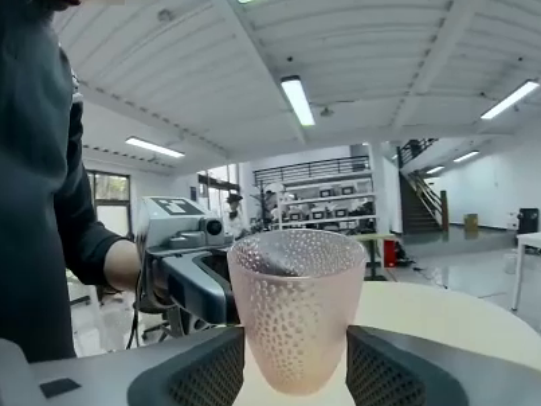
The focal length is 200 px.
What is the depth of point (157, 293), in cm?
17.9
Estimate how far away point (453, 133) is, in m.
3.455
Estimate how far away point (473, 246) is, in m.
3.662
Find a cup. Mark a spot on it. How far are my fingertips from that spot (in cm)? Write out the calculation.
Where the fingertips would meet: at (281, 322), depth ≈ 10.7 cm
Cup: at (294, 303), depth ≈ 9.3 cm
Forward = object depth − fingertip depth = 9.3 − 10.7 = -1.4 cm
Right of the fingertips ≈ 0.7 cm
Down from the fingertips ≈ -1.7 cm
Distance = √(forward² + right² + down²) = √((-1.4)² + 0.7² + (-1.7)²) = 2.3 cm
